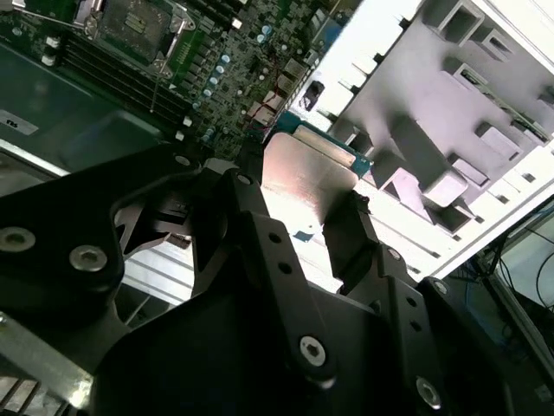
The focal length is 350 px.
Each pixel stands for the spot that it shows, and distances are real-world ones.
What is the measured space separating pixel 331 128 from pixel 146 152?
0.331 m

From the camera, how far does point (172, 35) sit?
340 mm

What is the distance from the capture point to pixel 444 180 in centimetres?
27.9

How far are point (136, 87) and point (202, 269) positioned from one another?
331mm

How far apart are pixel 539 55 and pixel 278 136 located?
37.2 centimetres

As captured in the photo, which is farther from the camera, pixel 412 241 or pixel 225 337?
pixel 412 241

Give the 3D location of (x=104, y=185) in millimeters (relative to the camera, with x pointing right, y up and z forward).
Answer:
(-41, 5, 82)

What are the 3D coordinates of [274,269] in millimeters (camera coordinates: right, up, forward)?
(0, -14, 76)

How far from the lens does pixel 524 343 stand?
1087mm

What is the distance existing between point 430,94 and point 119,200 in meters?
0.383

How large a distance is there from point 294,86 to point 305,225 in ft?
0.722

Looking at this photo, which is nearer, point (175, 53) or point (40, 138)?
point (40, 138)

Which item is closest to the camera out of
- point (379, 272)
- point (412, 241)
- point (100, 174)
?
point (100, 174)

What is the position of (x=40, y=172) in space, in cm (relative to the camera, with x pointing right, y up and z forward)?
(-18.1, 2.6, 26.2)

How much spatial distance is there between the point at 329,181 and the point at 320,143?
0.056 ft

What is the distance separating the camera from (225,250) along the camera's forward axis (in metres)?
0.092

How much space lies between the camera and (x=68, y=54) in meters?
0.350

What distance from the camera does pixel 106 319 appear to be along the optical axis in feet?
0.212

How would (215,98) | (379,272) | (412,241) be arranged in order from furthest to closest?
(412,241) > (215,98) > (379,272)

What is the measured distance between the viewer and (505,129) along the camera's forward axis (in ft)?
1.294

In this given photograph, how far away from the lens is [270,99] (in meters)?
0.340

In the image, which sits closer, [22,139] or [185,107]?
[22,139]

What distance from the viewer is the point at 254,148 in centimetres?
13.8
